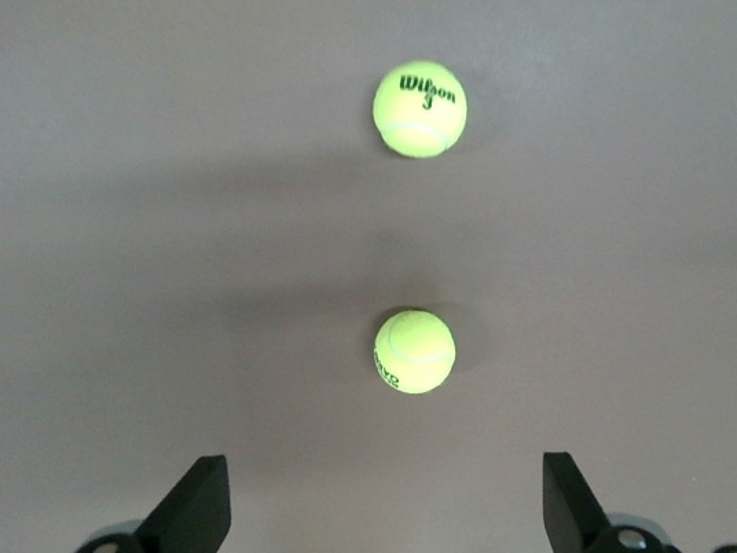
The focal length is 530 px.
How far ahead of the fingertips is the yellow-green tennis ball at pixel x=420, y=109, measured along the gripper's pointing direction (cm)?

It's 21.4 cm.

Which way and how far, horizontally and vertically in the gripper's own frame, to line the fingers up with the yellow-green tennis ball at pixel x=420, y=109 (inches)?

The sideways and vertical offset from the gripper's axis to the yellow-green tennis ball at pixel x=420, y=109 is 0.5 in to the right and 5.7 in up.

